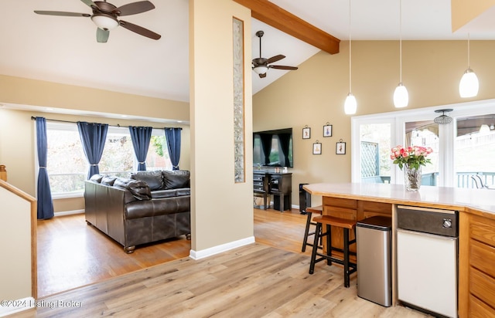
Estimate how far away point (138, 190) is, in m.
3.559
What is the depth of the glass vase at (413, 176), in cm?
259.4
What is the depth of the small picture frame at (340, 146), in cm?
553.9
